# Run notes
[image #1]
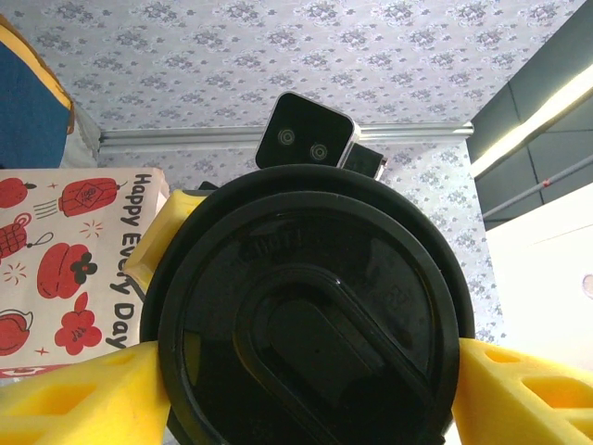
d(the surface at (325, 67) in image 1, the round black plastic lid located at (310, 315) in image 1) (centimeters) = 73
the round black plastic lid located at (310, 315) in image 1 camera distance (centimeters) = 8
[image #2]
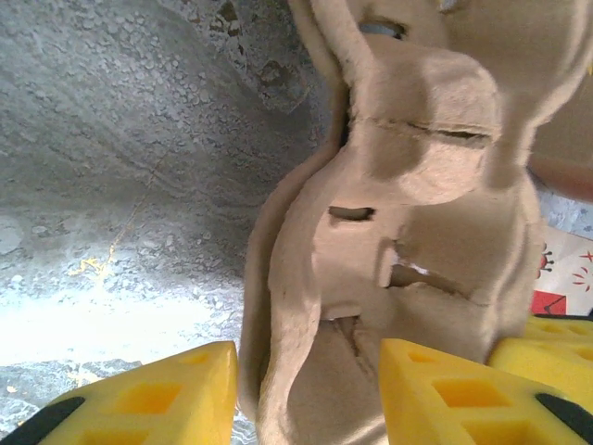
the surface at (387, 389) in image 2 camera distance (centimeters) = 9
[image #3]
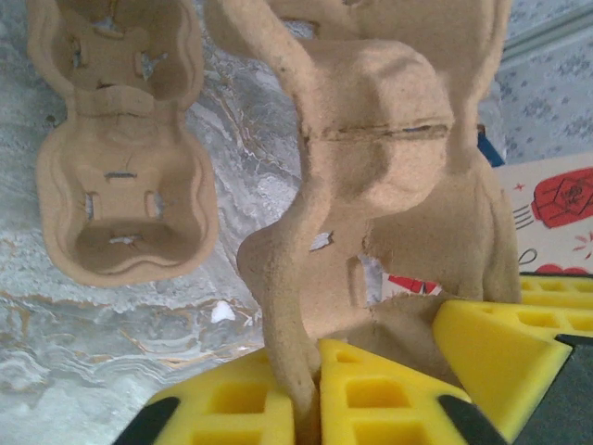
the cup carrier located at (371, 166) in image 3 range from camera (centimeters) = 8
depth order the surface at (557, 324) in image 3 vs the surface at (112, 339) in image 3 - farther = surface at (112, 339) in image 3
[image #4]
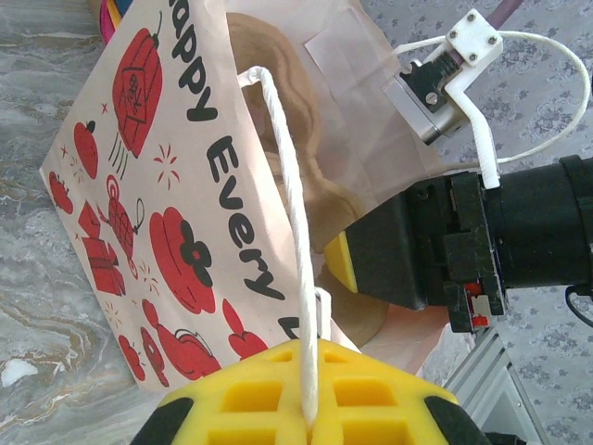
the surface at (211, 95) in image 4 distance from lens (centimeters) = 13
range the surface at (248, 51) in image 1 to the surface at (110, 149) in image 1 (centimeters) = 47
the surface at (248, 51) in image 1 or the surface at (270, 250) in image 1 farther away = surface at (248, 51) in image 1
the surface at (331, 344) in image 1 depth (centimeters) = 8
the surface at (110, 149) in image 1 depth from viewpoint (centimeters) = 91
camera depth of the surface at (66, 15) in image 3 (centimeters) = 24
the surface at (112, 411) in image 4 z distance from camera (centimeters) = 30
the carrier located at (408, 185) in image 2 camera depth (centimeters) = 9
